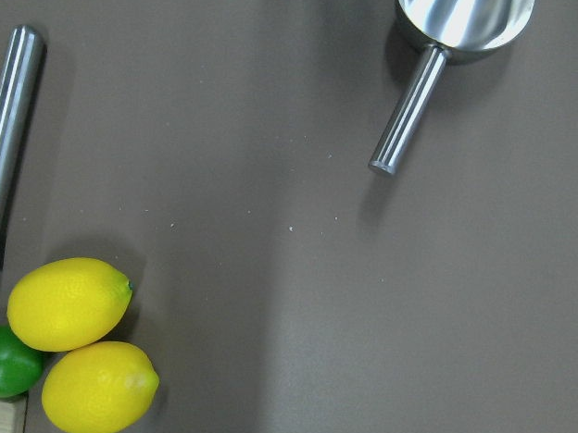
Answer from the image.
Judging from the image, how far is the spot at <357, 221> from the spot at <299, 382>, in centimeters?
13.7 cm
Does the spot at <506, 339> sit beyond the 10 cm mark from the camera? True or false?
true
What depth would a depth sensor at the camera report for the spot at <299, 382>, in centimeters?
34.4 cm
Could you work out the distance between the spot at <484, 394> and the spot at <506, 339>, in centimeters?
4.7 cm
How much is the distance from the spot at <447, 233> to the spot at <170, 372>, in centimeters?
24.9 cm
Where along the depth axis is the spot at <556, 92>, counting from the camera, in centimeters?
32.8 cm
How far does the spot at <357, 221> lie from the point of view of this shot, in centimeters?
34.0 cm
